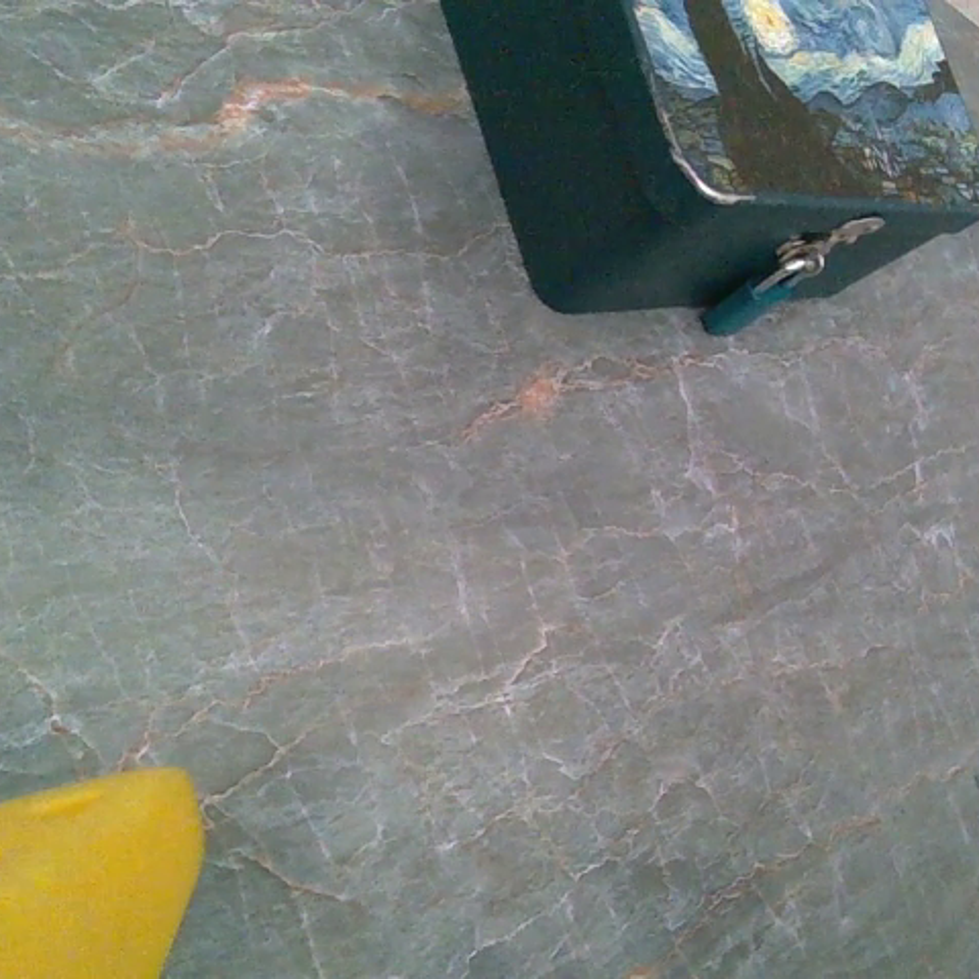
**Question:** aim check on the small padlock near <763, 302>, tolerance 0.04 meters
Reply YES or NO.
**Answer:** NO

**Question:** Is the dark blue painted tin near <753, 125> further left than the gripper is? Reply YES or NO.
**Answer:** NO

**Question:** would 0.41 meters of forward travel leave the gripper short of the small padlock near <763, 302>
Reply YES or NO.
**Answer:** NO

